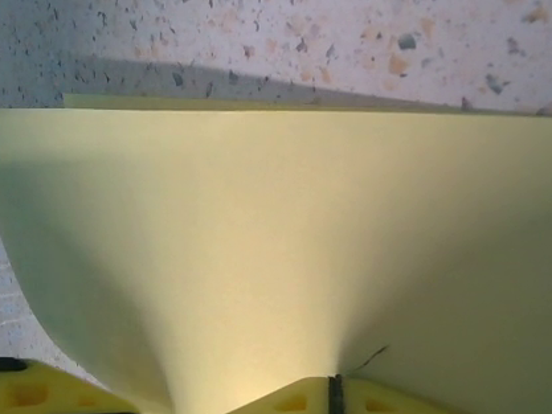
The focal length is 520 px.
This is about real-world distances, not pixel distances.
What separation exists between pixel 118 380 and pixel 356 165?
5.10 inches

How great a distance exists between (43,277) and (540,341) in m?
0.18

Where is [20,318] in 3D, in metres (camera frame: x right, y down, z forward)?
(-0.130, 0.057, 0.278)

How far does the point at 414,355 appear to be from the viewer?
0.257ft

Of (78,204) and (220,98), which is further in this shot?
(78,204)

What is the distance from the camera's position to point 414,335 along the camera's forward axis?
0.08 m

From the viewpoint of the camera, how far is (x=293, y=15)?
0.09 meters

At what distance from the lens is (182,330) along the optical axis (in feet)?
0.44

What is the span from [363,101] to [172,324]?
0.08m

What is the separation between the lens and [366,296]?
3.29 inches

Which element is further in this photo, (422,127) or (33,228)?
(33,228)

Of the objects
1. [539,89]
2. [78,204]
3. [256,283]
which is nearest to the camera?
[539,89]

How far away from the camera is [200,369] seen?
131 millimetres

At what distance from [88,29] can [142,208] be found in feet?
0.19

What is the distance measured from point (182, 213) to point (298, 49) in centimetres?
4.9

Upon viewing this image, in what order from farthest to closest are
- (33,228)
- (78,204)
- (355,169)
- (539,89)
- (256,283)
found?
(33,228) > (78,204) > (256,283) > (355,169) > (539,89)

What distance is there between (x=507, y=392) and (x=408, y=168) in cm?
3.4

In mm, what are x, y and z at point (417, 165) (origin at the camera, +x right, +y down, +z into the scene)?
(20, -6, 72)

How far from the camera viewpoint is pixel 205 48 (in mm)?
110

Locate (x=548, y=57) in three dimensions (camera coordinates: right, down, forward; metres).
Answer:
(0.031, -0.017, 0.057)

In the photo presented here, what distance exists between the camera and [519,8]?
5.9cm

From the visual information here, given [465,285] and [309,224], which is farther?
[309,224]

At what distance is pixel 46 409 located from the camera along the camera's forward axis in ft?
0.43
